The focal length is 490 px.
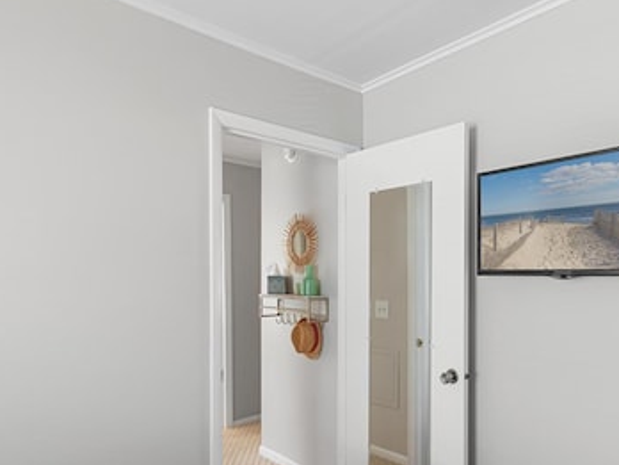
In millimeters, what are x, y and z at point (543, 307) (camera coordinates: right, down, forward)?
(1002, 321, 1994)

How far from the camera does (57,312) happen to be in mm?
1953

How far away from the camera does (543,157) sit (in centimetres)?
205

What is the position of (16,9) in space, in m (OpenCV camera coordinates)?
(-1.03, -0.79, 1.97)

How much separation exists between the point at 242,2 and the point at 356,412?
7.16ft

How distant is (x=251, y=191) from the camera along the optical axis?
16.6 feet

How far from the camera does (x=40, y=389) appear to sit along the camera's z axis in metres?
1.89

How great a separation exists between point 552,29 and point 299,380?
2713 mm

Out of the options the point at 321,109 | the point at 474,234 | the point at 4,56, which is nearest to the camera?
the point at 4,56

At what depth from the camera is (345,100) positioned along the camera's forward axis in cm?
299

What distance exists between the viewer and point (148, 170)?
222 cm

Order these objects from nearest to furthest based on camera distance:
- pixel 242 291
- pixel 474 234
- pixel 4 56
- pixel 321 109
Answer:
pixel 4 56, pixel 474 234, pixel 321 109, pixel 242 291

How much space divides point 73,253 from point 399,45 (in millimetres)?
1780

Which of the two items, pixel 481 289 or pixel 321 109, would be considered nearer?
pixel 481 289

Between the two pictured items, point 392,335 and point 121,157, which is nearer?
point 121,157

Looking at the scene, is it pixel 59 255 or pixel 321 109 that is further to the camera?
pixel 321 109

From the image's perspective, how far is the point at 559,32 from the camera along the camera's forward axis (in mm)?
2016

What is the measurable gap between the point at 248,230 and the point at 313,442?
2.26 m

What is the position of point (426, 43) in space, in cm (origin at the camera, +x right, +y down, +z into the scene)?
(60, -93, 249)

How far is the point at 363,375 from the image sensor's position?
9.07ft

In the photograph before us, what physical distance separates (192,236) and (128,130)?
19.9 inches

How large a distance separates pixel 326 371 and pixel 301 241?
0.93 m

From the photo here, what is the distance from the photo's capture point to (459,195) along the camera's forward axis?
2292mm
